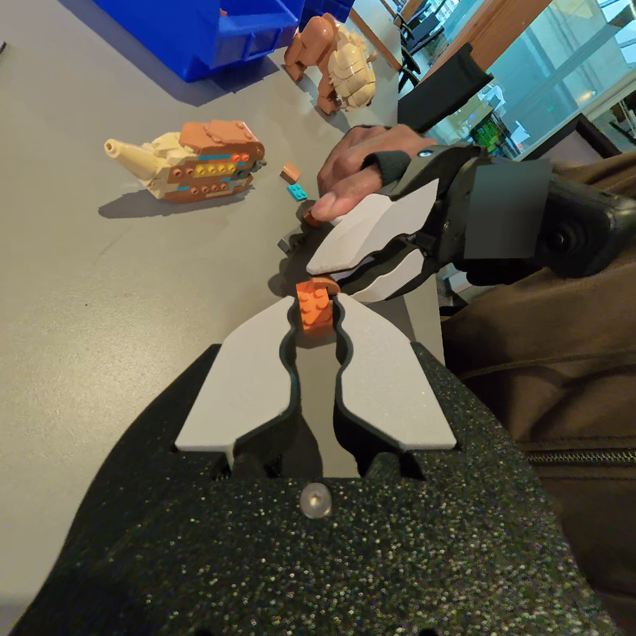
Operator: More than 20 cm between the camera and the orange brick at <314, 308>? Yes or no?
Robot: no
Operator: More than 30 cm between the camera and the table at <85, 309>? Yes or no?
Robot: no
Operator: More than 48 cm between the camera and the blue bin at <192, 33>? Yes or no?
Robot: no
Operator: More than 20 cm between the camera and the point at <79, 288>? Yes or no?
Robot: no
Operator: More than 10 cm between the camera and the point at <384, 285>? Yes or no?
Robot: yes
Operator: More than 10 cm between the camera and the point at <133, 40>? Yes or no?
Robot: yes
